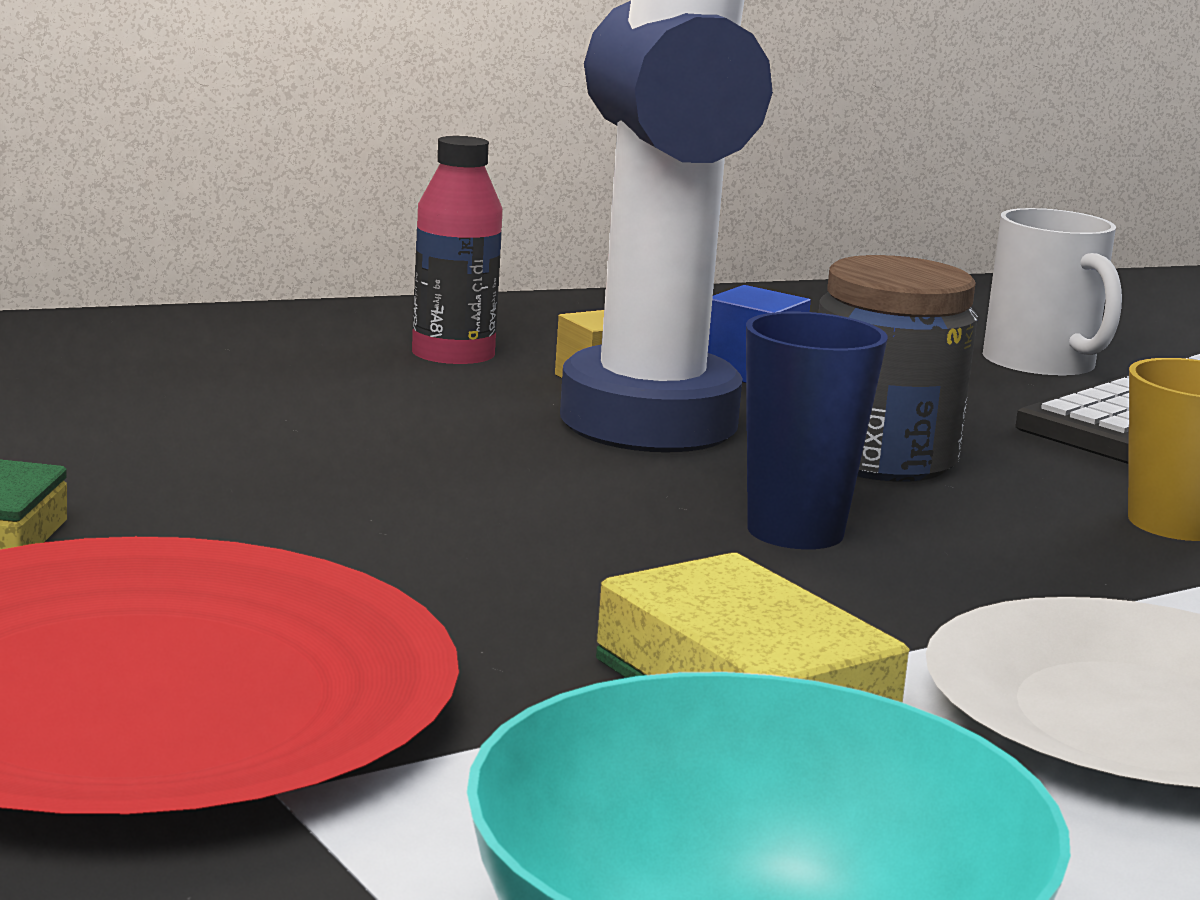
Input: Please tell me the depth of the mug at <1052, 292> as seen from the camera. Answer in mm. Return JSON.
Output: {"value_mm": 1311}
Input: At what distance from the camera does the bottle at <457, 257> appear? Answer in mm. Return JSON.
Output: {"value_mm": 1240}
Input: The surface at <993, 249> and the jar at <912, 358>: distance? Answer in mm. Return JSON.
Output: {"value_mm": 525}
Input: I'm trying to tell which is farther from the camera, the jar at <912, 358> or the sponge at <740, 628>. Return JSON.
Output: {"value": "jar"}
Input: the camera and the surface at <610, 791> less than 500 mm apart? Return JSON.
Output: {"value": false}
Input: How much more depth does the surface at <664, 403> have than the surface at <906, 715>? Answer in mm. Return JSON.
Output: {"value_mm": 430}
